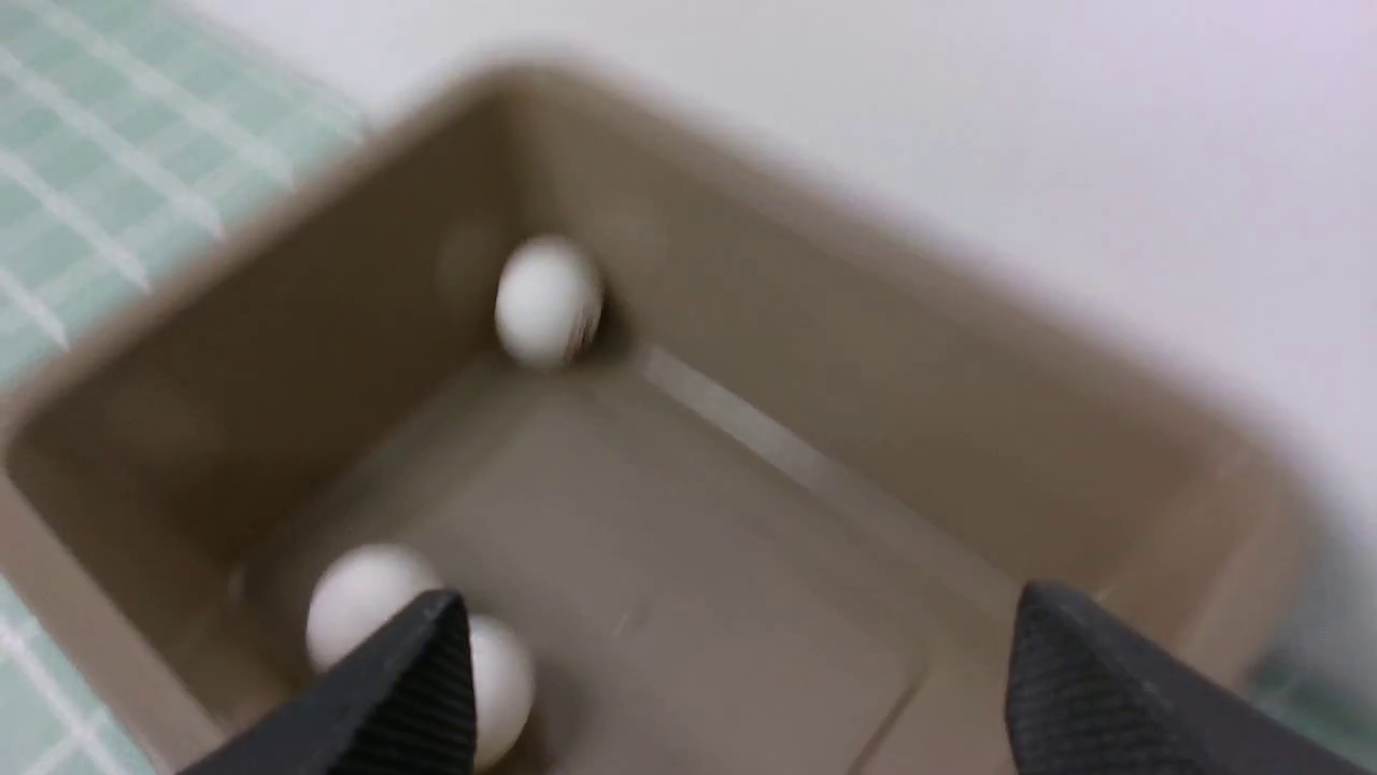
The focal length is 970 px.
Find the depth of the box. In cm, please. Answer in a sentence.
The box sits about 31.2cm away.
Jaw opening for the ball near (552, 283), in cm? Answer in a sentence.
I'd estimate 3.7cm.
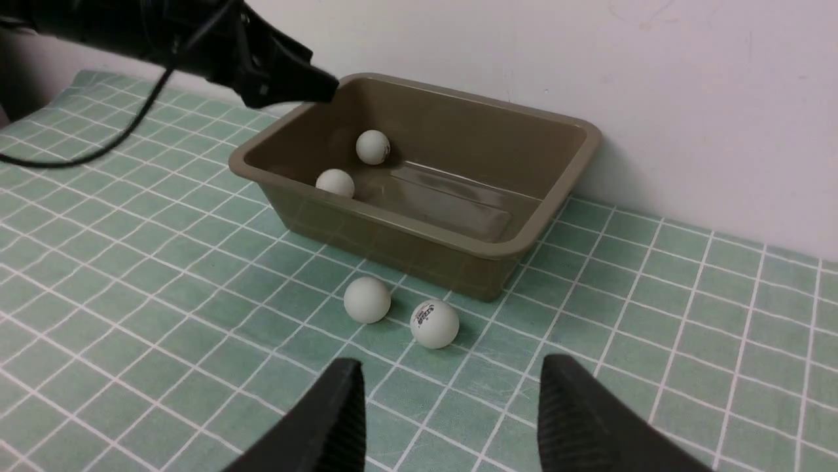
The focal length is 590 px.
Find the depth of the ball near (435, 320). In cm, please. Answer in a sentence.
The ball near (435, 320) sits about 47.8cm away.
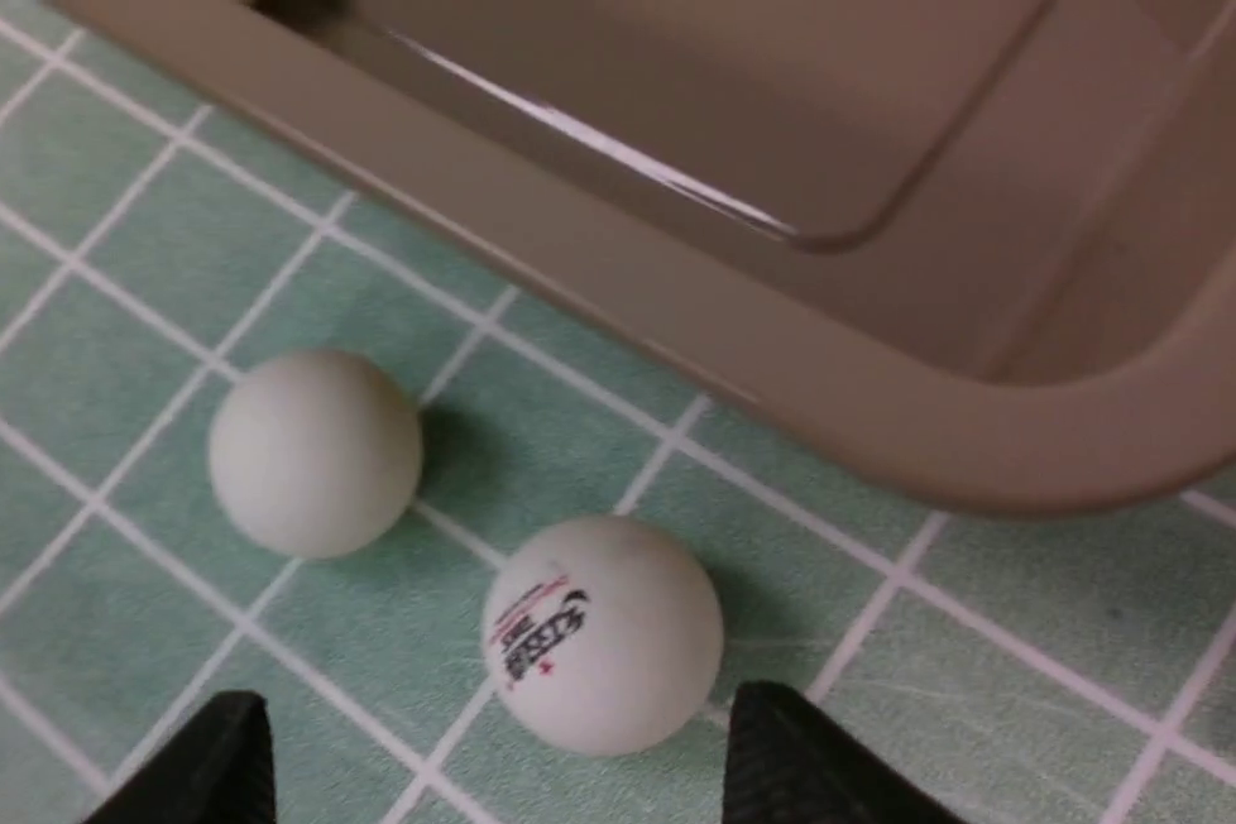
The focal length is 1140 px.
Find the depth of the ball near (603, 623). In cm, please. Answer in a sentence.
The ball near (603, 623) sits about 17.5cm away.
